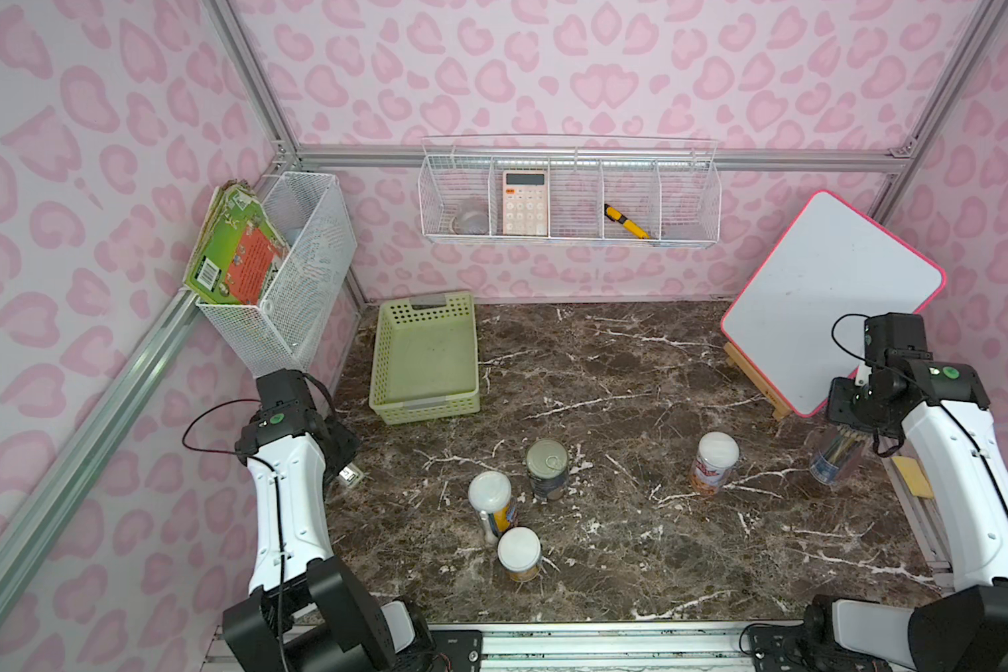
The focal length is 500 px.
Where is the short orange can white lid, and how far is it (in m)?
(519, 547), 0.787 m
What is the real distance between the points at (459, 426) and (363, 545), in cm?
27.0
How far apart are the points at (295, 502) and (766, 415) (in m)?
0.859
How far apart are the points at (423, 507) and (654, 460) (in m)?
0.441
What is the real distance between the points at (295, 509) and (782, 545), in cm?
75.9
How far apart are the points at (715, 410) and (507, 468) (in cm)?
44.0
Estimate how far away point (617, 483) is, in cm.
93.2
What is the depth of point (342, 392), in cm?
106.9
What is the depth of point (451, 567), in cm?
83.7
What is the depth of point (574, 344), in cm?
115.1
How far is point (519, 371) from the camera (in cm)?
110.5
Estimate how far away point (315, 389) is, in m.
0.697
